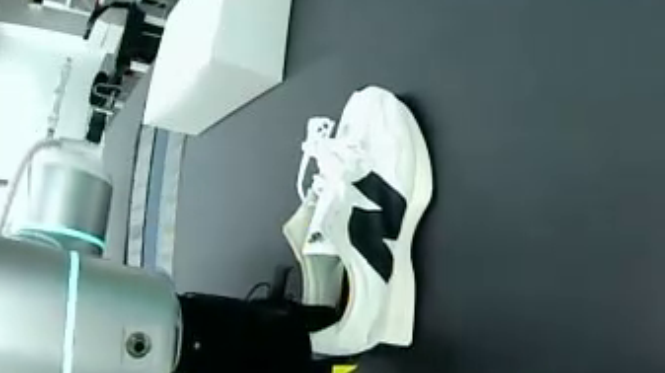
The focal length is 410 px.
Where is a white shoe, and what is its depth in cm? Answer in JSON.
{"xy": [368, 196], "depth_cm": 40.0}
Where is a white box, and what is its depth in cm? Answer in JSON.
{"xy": [223, 44], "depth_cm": 57.3}
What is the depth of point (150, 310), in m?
0.24
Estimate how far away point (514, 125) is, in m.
0.36
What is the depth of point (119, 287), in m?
0.23
